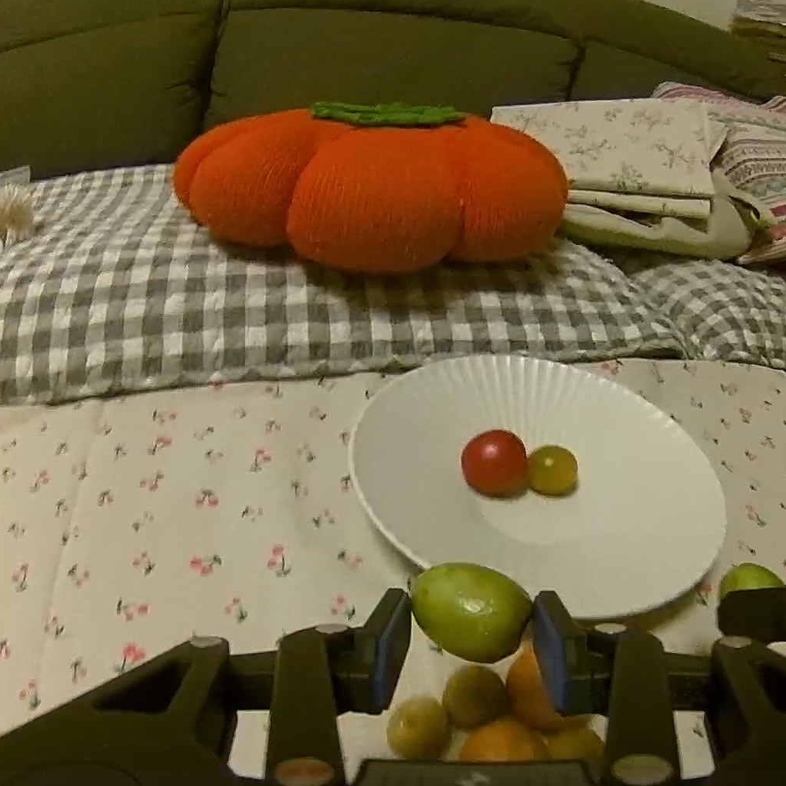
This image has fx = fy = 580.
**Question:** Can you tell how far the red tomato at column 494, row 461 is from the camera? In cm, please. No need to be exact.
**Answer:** 33 cm

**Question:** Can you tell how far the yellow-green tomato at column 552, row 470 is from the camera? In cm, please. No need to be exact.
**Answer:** 34 cm

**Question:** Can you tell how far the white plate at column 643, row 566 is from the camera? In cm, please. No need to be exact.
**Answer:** 29 cm

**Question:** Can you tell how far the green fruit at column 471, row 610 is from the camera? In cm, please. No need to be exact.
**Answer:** 15 cm

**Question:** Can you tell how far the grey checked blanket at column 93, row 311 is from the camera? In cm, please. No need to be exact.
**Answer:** 35 cm

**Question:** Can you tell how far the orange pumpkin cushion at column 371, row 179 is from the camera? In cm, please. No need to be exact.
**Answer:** 37 cm

